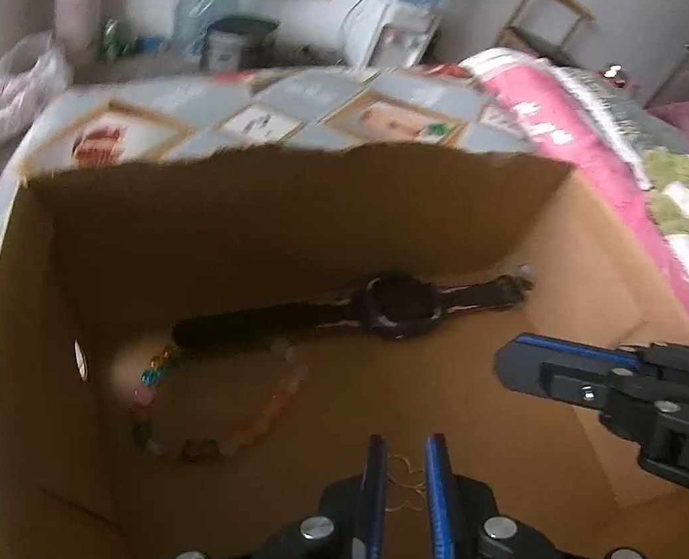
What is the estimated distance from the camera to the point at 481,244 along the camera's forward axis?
0.271m

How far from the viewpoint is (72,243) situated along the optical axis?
0.489ft

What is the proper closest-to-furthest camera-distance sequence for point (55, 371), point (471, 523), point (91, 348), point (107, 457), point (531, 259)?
point (471, 523) < point (55, 371) < point (107, 457) < point (91, 348) < point (531, 259)

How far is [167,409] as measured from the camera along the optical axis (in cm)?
18.6

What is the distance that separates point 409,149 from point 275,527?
18.9 cm

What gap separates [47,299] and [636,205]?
564 millimetres

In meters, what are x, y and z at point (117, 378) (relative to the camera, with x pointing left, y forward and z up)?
(0.121, 0.188, -0.046)

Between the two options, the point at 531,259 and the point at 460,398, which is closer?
the point at 460,398

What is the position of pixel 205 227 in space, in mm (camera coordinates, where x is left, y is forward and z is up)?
(62, 177, 25)

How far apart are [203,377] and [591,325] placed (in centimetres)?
23.9

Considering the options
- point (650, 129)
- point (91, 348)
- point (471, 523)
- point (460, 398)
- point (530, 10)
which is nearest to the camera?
point (471, 523)

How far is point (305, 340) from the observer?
230 mm

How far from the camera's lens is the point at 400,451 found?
0.203 m

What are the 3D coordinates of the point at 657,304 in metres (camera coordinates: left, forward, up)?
(-0.178, 0.187, -0.007)

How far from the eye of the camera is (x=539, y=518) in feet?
0.633

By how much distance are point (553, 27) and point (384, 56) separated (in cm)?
90.8

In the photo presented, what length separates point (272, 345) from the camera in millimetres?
222

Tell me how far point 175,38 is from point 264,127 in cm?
151.2

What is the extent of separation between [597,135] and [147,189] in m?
0.589

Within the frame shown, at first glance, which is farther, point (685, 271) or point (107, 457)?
point (685, 271)

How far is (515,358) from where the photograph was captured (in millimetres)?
167

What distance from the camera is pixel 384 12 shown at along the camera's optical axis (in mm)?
1429

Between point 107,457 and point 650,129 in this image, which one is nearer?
point 107,457
